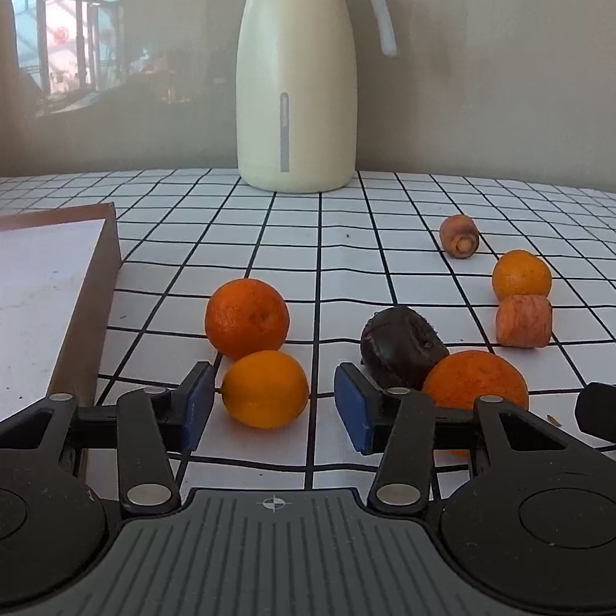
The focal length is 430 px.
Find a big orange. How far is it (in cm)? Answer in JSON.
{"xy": [247, 317], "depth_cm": 18.5}
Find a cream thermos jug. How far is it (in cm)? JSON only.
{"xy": [295, 50], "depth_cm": 37.4}
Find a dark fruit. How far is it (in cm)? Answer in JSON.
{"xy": [399, 345], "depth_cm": 16.7}
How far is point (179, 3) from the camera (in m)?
0.48
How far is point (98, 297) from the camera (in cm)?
20.8
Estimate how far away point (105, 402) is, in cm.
17.5
